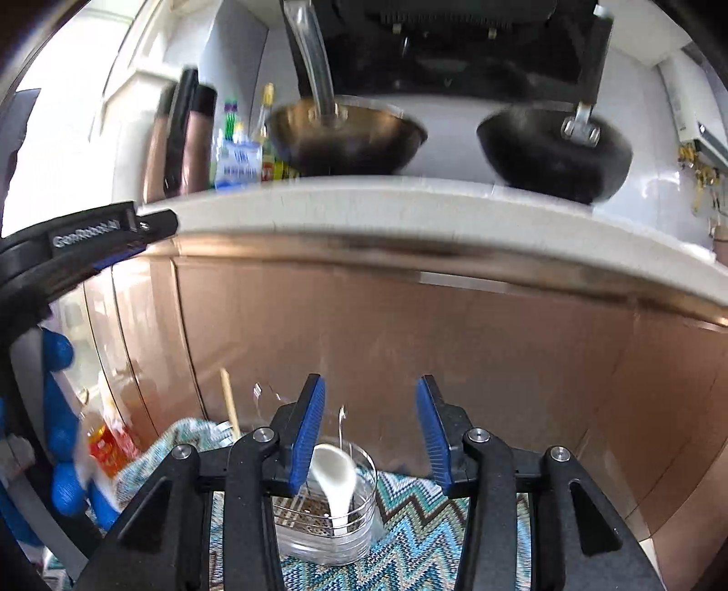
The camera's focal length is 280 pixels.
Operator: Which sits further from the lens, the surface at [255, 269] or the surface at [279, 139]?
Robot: surface at [279, 139]
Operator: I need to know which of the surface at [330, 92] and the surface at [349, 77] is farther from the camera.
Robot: surface at [349, 77]
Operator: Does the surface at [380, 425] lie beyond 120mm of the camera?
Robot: Yes
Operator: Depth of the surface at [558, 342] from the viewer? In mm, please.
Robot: 227
